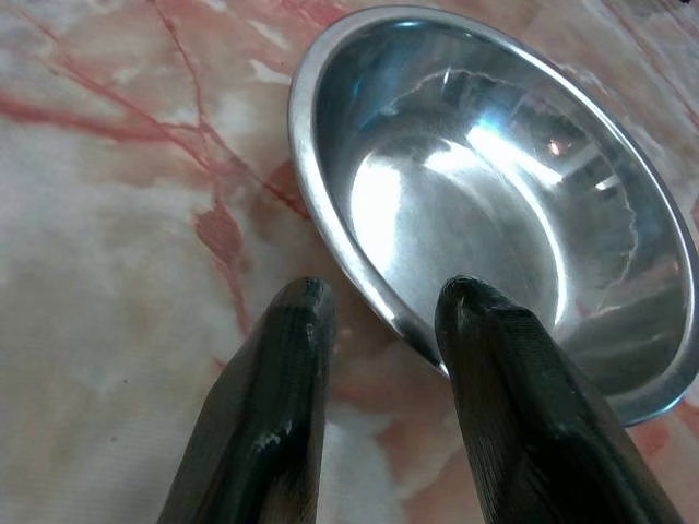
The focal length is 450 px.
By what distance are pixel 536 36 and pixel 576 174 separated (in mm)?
212

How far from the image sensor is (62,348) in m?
0.119

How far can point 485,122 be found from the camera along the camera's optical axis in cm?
21.4

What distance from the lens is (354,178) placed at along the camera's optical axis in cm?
18.2

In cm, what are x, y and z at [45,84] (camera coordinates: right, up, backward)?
(-11.2, 6.4, -15.9)

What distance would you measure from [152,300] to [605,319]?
17.7 cm

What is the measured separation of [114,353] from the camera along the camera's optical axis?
12.3cm

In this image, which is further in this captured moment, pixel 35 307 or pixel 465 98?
pixel 465 98

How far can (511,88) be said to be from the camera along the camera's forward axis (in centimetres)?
20.6

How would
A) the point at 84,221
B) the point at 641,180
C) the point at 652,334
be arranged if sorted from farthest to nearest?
the point at 641,180, the point at 652,334, the point at 84,221

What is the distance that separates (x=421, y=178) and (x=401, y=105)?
33 millimetres

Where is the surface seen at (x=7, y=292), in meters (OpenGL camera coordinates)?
(-0.096, -0.008, -0.121)

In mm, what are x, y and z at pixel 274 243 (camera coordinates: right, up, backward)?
(-29, 7, -161)

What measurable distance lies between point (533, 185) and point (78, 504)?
21.1cm

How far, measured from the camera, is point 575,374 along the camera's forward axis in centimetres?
6.5

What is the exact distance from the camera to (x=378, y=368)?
0.499ft

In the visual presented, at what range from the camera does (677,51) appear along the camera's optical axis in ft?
1.633

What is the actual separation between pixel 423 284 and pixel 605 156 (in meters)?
0.112

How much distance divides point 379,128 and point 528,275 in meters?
0.092

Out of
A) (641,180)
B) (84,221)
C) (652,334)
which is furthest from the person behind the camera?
(641,180)

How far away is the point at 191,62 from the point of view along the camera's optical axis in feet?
0.626

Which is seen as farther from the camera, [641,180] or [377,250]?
[641,180]

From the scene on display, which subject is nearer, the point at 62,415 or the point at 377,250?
the point at 62,415
